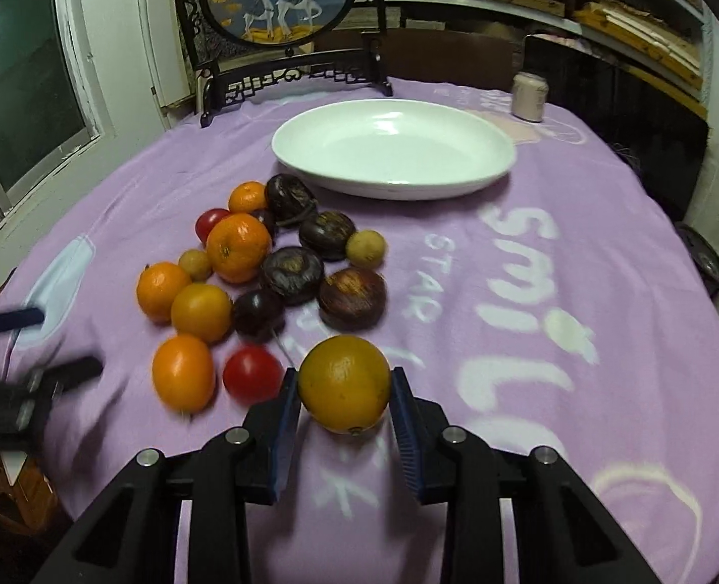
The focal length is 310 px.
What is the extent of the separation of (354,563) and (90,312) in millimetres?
261

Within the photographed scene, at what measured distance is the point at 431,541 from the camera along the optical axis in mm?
95

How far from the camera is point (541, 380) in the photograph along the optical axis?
14.2cm

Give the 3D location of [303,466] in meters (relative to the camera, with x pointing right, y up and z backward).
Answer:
(-0.025, -0.079, -0.124)

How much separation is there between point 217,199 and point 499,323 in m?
0.273

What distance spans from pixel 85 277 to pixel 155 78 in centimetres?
143.5

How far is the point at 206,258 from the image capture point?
0.654 feet

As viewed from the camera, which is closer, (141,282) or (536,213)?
(141,282)

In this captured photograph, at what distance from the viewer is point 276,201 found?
0.223 metres

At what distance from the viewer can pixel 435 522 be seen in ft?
0.334

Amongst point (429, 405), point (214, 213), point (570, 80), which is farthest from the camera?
point (570, 80)

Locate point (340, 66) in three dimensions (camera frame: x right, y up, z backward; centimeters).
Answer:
(-3.6, 47.5, -52.9)

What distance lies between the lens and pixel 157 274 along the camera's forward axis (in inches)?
6.53

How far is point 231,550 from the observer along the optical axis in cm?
3.7

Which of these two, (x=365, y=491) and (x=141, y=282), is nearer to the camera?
(x=365, y=491)

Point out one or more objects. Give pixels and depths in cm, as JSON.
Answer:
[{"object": "oval white plate", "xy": [495, 143], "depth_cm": 29.6}, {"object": "round yellow-orange citrus fruit", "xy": [344, 382], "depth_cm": 10.1}]

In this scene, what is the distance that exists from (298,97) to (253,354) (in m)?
0.622

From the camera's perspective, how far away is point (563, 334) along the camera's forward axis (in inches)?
6.28
